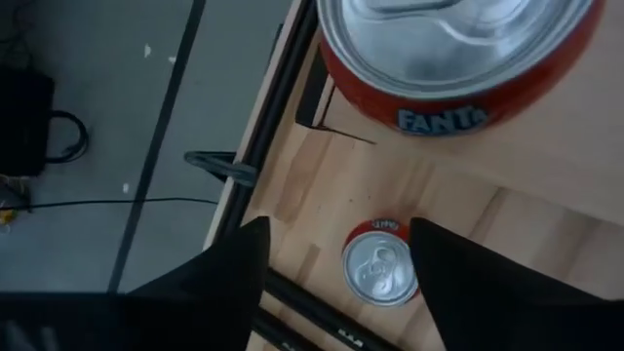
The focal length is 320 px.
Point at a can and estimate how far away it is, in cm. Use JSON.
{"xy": [380, 274], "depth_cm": 22.3}
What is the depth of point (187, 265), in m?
0.07
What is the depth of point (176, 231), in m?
1.50
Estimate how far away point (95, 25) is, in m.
1.65
